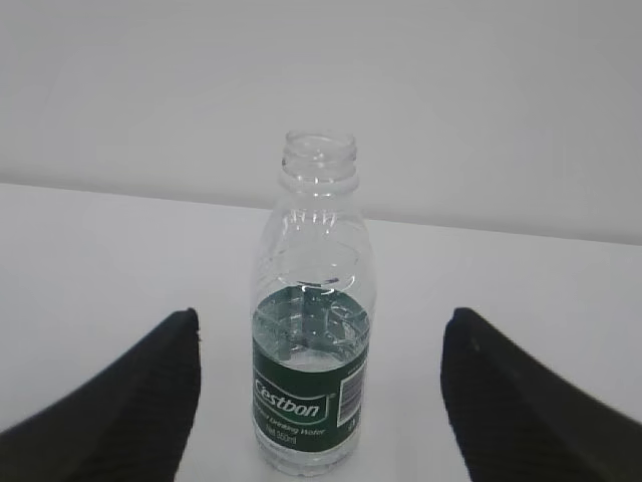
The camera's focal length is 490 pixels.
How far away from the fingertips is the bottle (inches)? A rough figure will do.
About 3 inches
